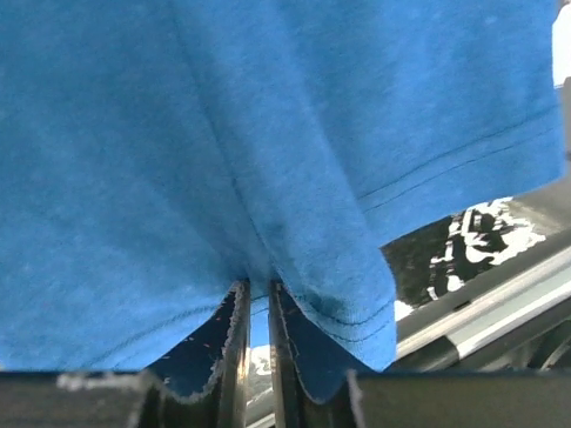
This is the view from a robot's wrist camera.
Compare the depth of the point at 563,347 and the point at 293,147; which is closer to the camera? The point at 293,147 is closest.
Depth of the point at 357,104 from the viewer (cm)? I'd say 14.7 cm.
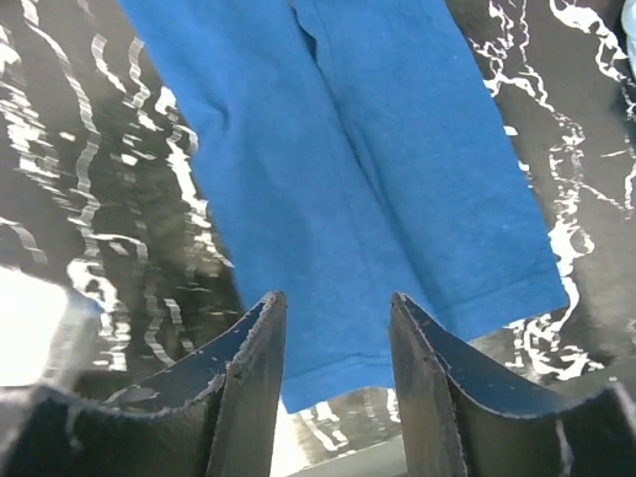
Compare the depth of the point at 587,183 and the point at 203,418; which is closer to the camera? The point at 203,418 is closest.
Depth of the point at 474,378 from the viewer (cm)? I'd say 8.1 cm.
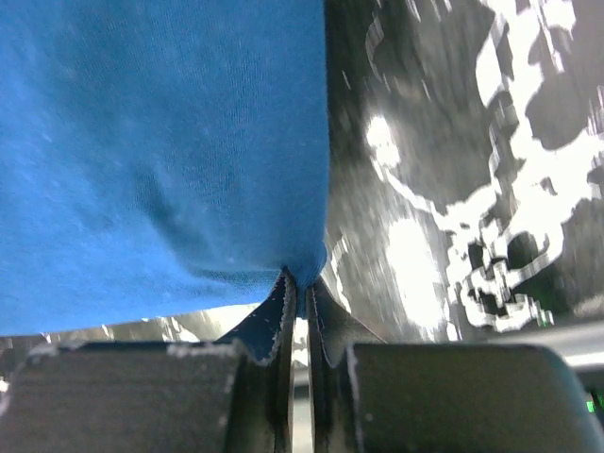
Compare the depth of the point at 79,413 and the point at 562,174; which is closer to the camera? The point at 79,413 is closest.
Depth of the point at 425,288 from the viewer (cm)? I'd say 18.2 cm.
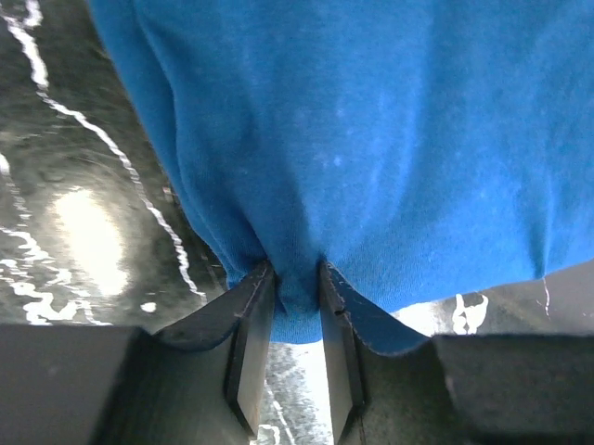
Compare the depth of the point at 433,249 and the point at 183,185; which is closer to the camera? The point at 183,185 is closest.
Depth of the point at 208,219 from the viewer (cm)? I'd say 13.2 cm.
